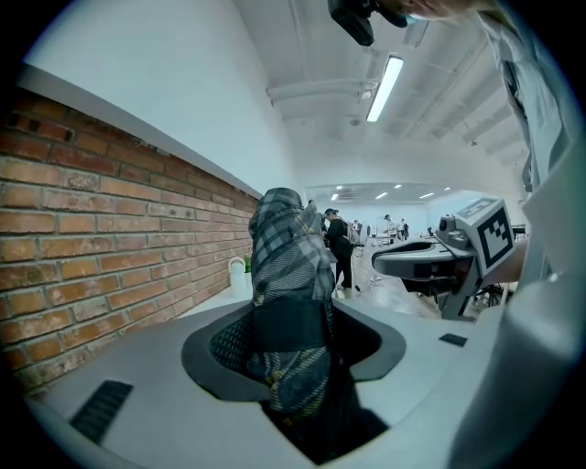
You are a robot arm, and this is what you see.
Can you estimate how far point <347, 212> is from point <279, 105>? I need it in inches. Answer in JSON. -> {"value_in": 175.1}
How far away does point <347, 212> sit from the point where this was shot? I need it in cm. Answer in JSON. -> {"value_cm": 532.4}
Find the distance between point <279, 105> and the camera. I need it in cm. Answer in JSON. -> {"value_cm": 183.7}
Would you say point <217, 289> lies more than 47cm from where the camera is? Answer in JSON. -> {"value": true}
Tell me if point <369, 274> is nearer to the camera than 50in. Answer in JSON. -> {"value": false}
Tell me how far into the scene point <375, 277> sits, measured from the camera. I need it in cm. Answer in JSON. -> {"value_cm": 269.6}
